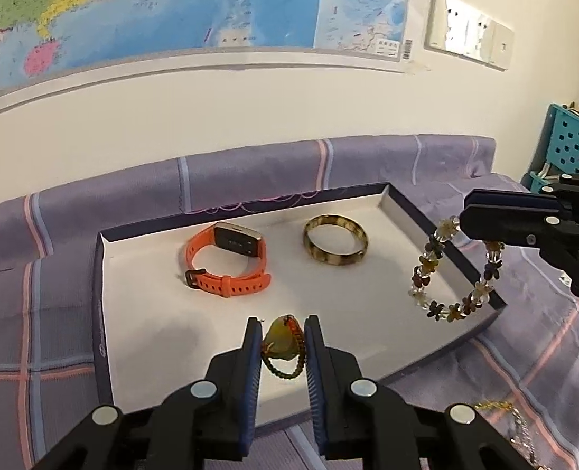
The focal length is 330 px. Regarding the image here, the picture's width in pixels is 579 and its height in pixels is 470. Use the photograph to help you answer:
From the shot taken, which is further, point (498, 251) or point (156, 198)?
point (156, 198)

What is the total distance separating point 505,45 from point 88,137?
660 millimetres

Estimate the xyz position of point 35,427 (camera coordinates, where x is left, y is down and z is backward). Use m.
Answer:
(0.163, 0.122, -0.132)

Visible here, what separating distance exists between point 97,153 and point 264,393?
0.269 metres

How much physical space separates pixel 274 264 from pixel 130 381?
5.85 inches

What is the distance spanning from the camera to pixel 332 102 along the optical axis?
369 millimetres

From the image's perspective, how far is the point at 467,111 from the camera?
1.589 feet

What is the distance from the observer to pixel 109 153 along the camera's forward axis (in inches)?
11.18

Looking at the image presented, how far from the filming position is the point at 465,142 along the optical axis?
1.653ft

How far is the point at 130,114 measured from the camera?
273mm

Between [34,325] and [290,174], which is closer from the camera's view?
[34,325]

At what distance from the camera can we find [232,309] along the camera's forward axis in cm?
23.3

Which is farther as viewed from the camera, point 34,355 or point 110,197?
point 110,197

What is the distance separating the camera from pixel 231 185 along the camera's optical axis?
34.4cm

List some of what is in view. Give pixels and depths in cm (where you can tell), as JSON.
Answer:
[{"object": "dark bead cord", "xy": [283, 345]}, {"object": "white tray", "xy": [151, 305], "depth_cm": 22.5}, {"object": "teal crate", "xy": [575, 147]}, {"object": "amber bangle", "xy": [336, 248]}, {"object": "flower bead bracelet", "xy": [448, 273]}, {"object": "gold chain", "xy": [505, 405]}]

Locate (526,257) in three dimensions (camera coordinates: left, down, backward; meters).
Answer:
(-0.290, 0.025, -0.320)

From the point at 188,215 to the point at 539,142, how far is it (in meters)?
0.937

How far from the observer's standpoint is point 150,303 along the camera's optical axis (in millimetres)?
227
